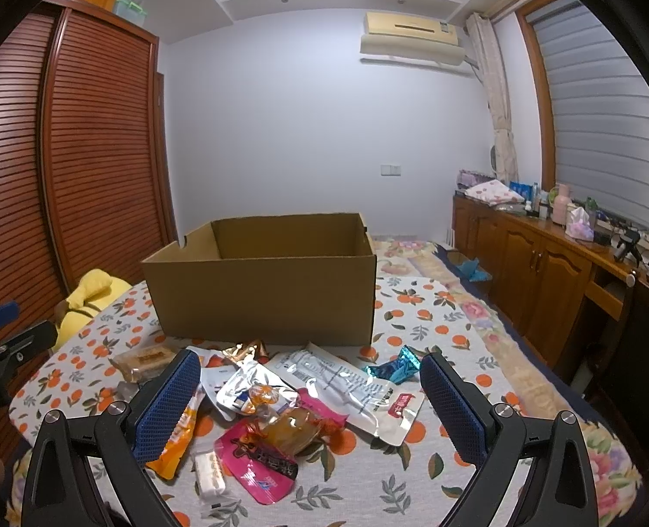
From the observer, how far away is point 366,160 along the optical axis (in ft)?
6.744

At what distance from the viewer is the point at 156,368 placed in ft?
0.795

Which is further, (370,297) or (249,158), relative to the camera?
(249,158)

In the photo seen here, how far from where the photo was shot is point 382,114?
1907 mm

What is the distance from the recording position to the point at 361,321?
31.3 centimetres

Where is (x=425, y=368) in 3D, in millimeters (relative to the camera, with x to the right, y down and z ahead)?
(42, 43, 99)

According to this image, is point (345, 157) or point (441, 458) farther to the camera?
point (345, 157)

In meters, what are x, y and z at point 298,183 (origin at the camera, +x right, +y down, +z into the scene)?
(-0.209, -0.655, 2.125)

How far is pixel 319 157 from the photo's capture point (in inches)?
80.51

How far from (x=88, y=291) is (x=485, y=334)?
1229mm

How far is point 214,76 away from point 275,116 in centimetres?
70.6

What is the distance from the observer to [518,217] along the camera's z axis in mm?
1304

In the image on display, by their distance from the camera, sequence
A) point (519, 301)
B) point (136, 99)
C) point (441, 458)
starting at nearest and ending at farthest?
point (441, 458) < point (136, 99) < point (519, 301)

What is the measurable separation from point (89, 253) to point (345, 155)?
6.179 ft

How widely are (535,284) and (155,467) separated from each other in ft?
5.327

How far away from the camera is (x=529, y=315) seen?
116.1cm

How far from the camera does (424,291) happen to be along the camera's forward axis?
45.6 centimetres

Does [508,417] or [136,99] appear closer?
[508,417]

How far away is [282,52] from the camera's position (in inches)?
66.61

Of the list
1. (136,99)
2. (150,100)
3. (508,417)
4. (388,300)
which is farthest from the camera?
(150,100)

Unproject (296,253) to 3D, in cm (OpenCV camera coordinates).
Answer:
(-5.6, -1.9, 52.7)

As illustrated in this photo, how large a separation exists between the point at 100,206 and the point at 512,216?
2.107 m

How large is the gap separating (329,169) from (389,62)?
111.9 cm
